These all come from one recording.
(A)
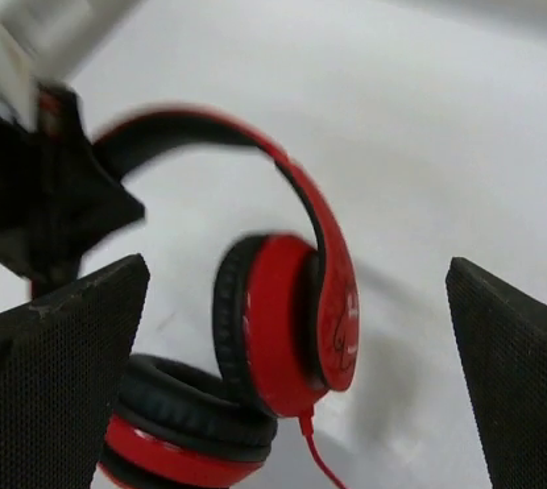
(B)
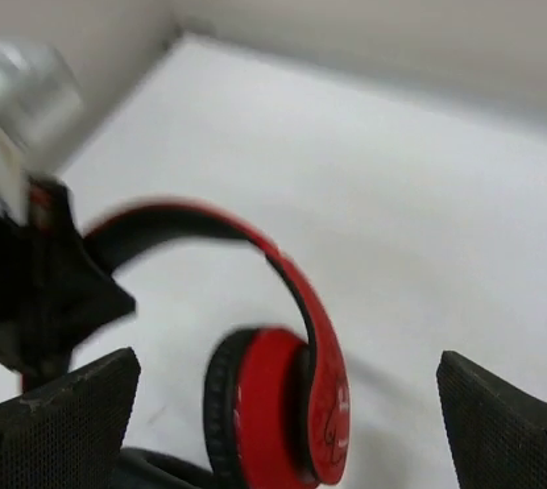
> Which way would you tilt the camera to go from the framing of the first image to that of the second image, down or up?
up
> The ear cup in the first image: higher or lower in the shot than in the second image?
higher
